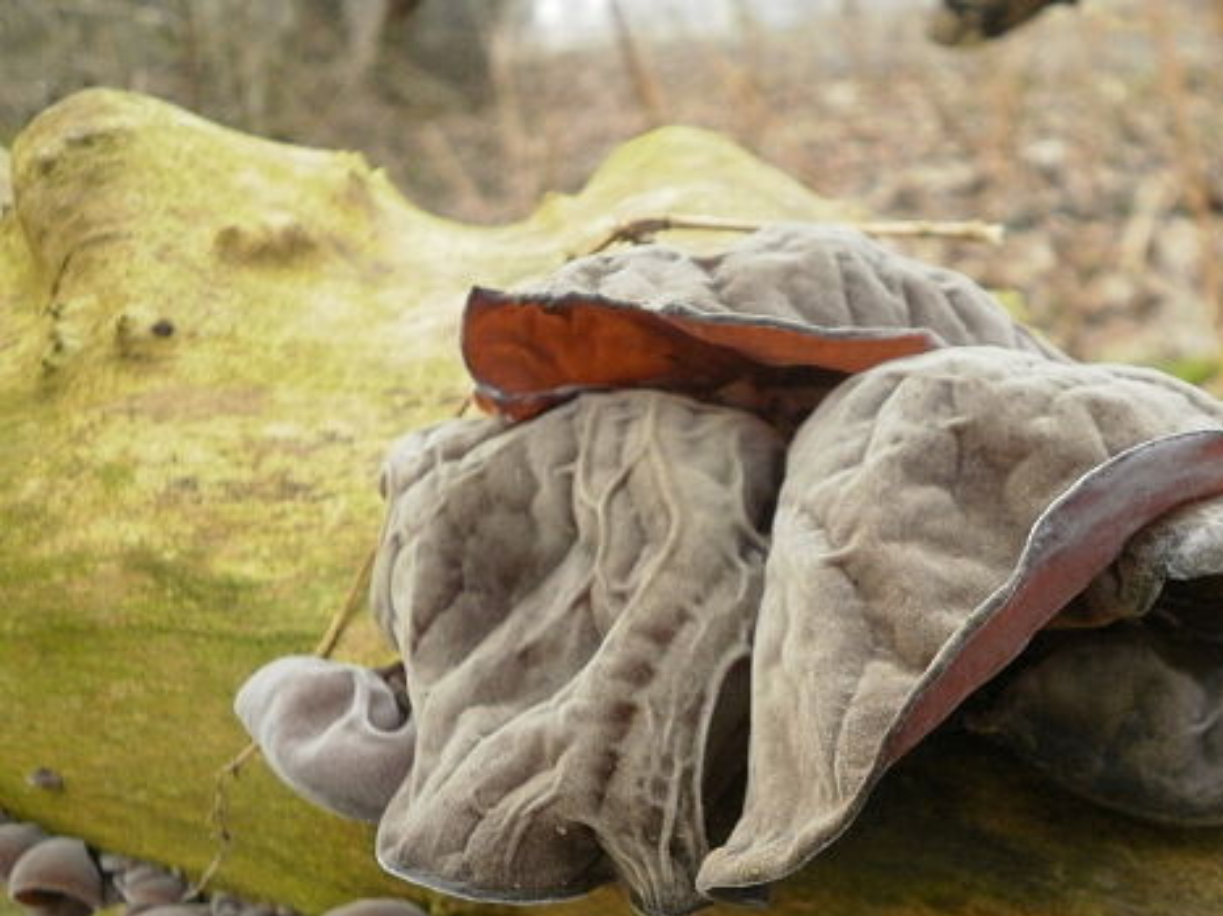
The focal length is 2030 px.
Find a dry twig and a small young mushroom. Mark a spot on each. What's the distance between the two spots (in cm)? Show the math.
Dry twig: at (730, 224), depth ≈ 25.7 cm
Small young mushroom: at (329, 733), depth ≈ 20.6 cm
Gap across the image ≈ 7.2 cm
Depth gap = 25.7 - 20.6 = 5.1 cm
Distance = √(gap across the image² + depth gap²) = √(7.2² + 5.1²) = 8.8 cm
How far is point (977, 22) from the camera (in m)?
0.33
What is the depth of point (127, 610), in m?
0.25
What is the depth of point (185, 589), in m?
0.25
